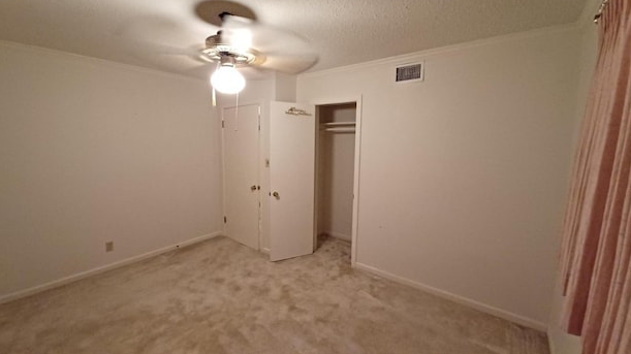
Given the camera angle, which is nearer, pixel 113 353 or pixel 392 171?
pixel 113 353

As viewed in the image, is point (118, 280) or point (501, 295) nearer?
point (501, 295)

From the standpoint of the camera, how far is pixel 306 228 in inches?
137

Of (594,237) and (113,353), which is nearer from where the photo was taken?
(594,237)

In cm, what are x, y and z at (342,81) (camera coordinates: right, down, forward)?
(32, -116, 306)

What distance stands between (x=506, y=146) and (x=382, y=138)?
1.10m

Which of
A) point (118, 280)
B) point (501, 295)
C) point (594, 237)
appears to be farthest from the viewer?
point (118, 280)

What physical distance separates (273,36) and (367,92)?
4.05 feet

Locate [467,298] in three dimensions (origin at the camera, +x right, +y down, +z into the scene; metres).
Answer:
(1.44, 1.16, 2.45)

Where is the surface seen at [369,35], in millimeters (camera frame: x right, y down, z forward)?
(447, -1182, 2122)

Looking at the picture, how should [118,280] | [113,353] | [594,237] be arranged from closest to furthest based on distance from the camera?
1. [594,237]
2. [113,353]
3. [118,280]

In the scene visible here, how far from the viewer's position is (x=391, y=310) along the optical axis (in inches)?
93.5

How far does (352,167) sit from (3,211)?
388cm

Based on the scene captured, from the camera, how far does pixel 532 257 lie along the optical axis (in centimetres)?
214

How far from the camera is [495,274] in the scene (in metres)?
2.30

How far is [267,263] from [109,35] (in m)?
2.79

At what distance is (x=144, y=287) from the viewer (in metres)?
2.64

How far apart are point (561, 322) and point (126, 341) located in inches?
106

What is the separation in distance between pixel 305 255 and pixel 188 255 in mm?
1561

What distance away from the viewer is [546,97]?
1994 millimetres

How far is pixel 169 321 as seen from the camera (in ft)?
7.08

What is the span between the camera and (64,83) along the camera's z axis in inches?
101

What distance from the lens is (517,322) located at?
7.25ft
